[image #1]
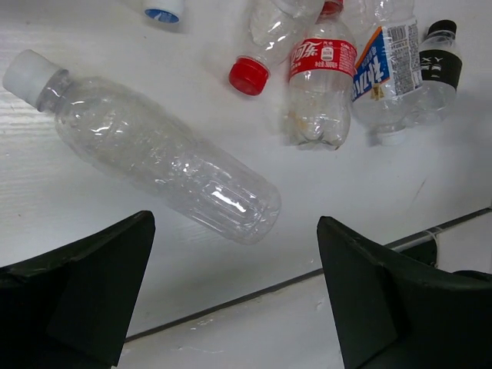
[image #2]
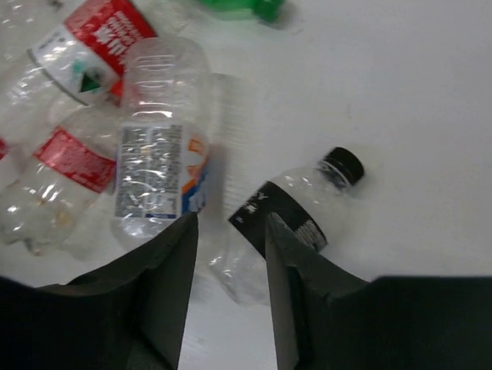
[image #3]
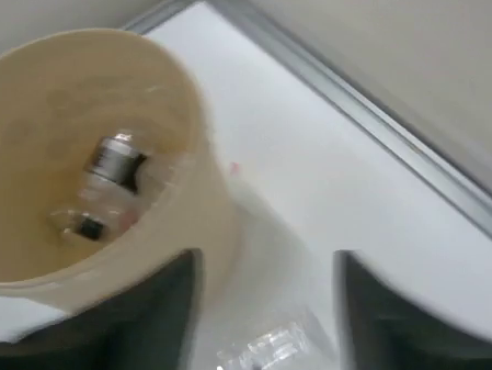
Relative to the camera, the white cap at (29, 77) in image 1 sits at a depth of 21.1 centimetres.
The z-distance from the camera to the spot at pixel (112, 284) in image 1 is 10.7 centimetres.
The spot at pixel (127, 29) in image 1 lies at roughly 23.7 centimetres from the camera.
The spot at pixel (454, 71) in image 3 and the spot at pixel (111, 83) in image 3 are 35.9 centimetres apart.
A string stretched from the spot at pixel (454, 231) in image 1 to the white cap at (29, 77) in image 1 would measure 61.6 centimetres.
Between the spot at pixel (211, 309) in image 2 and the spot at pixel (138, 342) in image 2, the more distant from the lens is the spot at pixel (211, 309) in image 2.
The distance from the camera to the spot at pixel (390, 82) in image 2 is 28.0 centimetres.
